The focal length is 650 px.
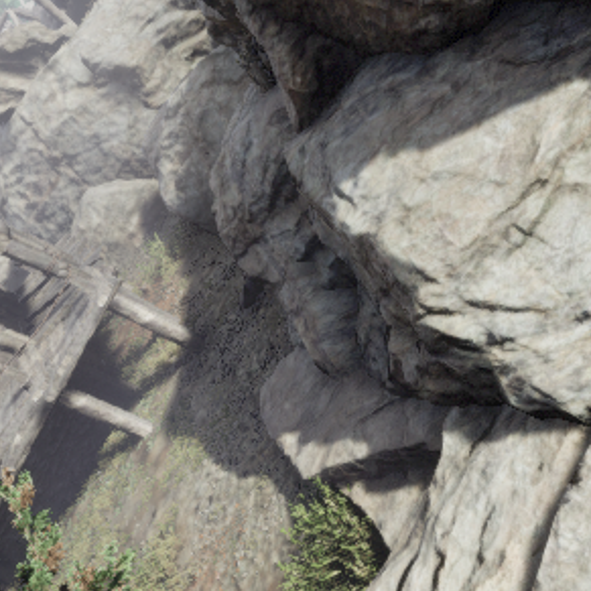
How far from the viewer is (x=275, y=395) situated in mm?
10218

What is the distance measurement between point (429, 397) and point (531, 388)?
1.34 m

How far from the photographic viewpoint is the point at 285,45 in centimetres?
697

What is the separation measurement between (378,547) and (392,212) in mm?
4033

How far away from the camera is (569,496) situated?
13.3ft

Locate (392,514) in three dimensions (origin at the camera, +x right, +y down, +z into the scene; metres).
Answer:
(1.06, 2.33, 6.76)

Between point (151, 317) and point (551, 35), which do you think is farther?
point (151, 317)

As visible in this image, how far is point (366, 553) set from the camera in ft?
23.9

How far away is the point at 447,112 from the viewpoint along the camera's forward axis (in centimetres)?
559

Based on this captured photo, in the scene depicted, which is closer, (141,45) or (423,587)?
(423,587)

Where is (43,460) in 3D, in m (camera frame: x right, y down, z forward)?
(-5.89, 3.97, 16.48)

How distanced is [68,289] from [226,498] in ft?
29.1

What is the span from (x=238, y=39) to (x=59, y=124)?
17198 millimetres

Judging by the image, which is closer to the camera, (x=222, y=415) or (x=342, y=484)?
(x=342, y=484)

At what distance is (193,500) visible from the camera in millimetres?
11867

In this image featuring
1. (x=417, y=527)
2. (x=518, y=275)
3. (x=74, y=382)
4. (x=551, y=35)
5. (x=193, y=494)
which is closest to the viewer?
(x=518, y=275)

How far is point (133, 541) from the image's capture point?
1297 cm

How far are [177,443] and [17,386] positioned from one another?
13.7ft

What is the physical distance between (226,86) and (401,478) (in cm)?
1149

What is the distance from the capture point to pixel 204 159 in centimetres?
1694

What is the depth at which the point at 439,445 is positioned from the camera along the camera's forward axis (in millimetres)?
6247

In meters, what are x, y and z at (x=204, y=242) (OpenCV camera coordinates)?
(-2.44, -1.47, 18.85)

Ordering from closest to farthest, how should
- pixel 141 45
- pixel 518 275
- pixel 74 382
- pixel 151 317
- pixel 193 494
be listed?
pixel 518 275 → pixel 193 494 → pixel 151 317 → pixel 74 382 → pixel 141 45
